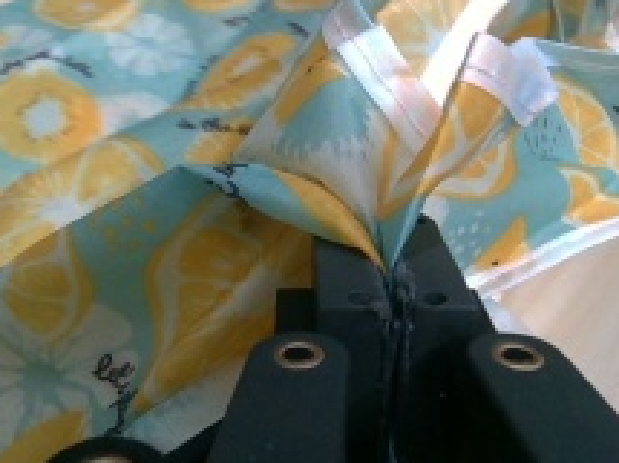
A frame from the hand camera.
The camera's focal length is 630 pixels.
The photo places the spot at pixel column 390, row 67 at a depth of 105 millimeters.
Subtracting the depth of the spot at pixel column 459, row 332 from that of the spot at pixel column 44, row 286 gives 40 millimeters.
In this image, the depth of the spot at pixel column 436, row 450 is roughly 84 millimeters.
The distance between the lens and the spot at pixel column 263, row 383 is 67 millimeters.
